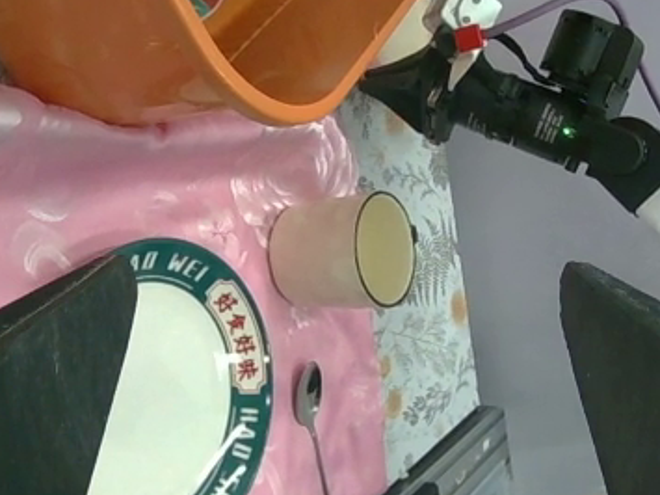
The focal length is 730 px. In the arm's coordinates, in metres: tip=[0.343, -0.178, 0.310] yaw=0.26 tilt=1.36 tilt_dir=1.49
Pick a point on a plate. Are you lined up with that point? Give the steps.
Plate: pixel (190, 412)
Where the gripper would land if lowered straight down: left of the picture
Gap right in the picture ≈ 0.239 m
Gap up in the picture ≈ -0.031 m
Picture right, in the arm's axes = (cos(yaw), sin(yaw)) = (cos(0.26), sin(0.26)) = (0.966, 0.257)
Picture up, in the arm's axes = (-sin(yaw), cos(yaw)) = (-0.257, 0.966)
Move = gap right × picture right + gap up × picture up = 0.239 × (0.966, 0.257) + (-0.031) × (-0.257, 0.966) = (0.239, 0.031) m
New position = tip + move = (0.343, -0.178) + (0.239, 0.031) = (0.582, -0.147) m
Distance to move = √(0.239² + 0.031²) = 0.241 m
Lined up (within 0.02 m)? 0.241 ≥ 0.02, so no
